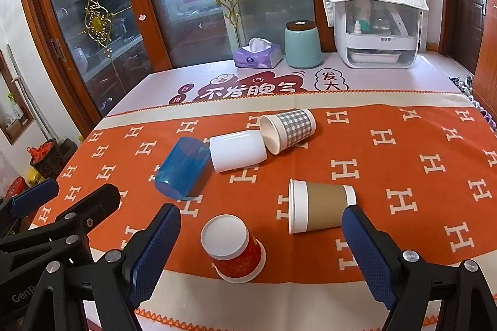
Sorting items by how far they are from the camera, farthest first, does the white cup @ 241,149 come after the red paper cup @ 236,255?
no
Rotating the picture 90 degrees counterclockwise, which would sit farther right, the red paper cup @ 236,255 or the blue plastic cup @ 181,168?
the red paper cup
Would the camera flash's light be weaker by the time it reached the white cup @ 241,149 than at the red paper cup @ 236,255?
yes
